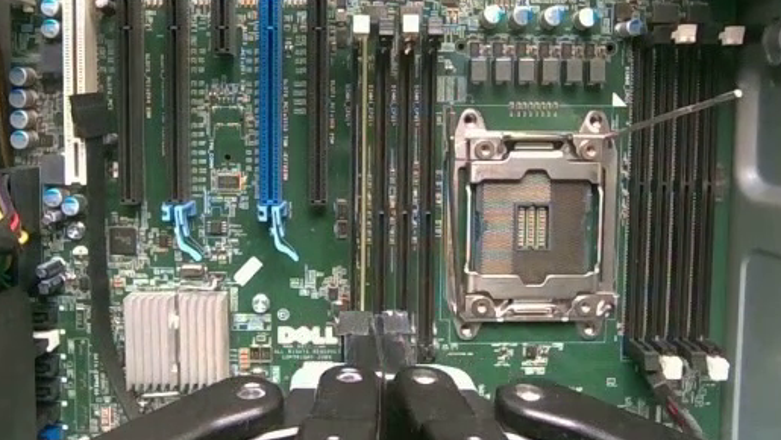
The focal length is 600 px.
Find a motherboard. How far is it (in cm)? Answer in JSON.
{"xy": [525, 26], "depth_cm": 26.6}
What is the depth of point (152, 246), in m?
0.271
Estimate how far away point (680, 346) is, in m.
0.265
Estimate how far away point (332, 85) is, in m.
0.266
